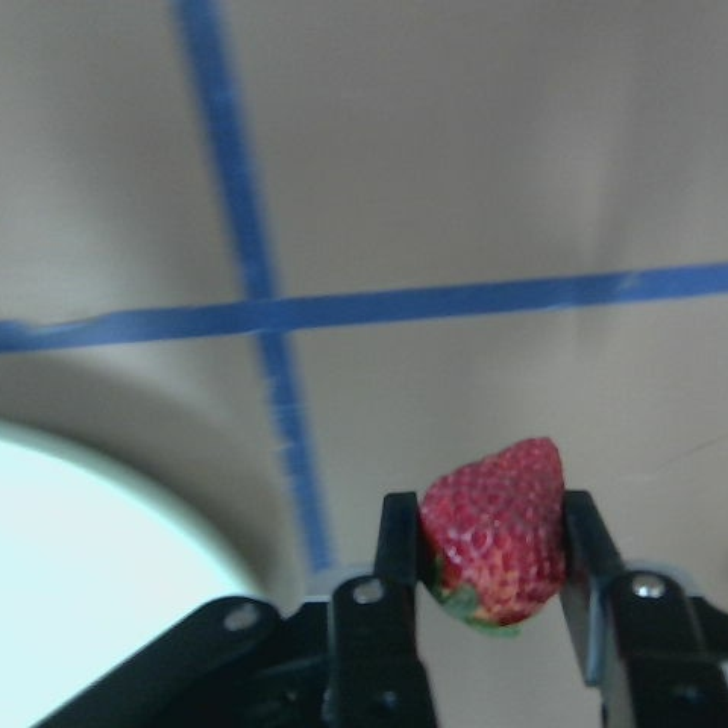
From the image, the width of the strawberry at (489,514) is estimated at 0.025 m.
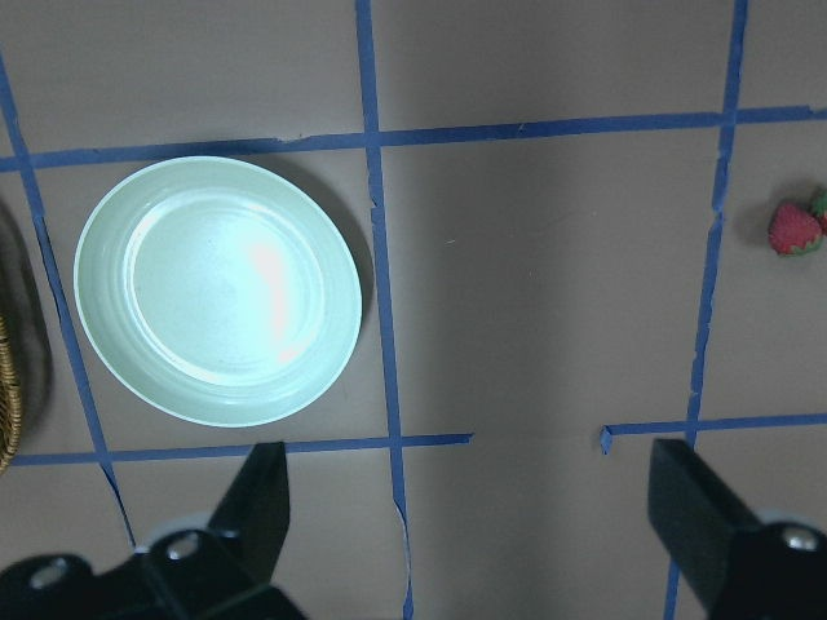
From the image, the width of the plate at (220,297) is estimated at 0.195 m.
